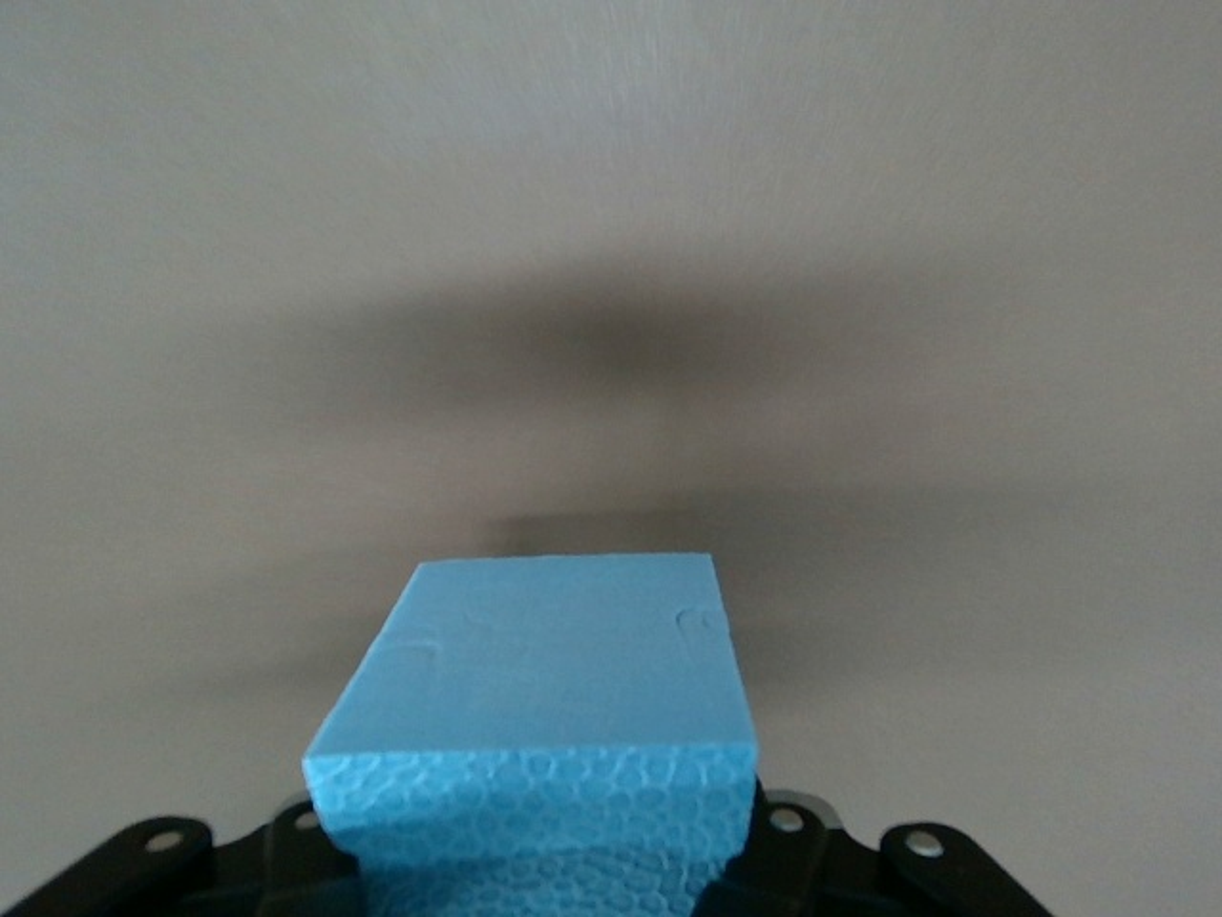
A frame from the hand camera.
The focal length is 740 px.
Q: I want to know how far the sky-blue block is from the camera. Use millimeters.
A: It's about 104 mm away.
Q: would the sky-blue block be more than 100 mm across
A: no
